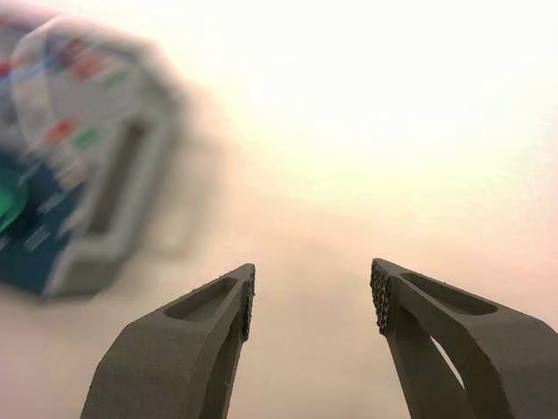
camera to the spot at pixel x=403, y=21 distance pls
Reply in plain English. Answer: Roughly 390 mm.
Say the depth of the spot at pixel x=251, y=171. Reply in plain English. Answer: Close to 376 mm.
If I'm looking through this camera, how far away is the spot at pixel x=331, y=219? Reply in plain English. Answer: About 361 mm.
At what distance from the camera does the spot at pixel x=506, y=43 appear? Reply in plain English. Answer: The camera is 377 mm from the spot at pixel x=506, y=43.
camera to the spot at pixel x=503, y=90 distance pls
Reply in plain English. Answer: It's about 369 mm away.
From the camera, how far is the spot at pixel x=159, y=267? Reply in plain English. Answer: Its depth is about 367 mm.
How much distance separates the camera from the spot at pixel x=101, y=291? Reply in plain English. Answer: Approximately 356 mm.
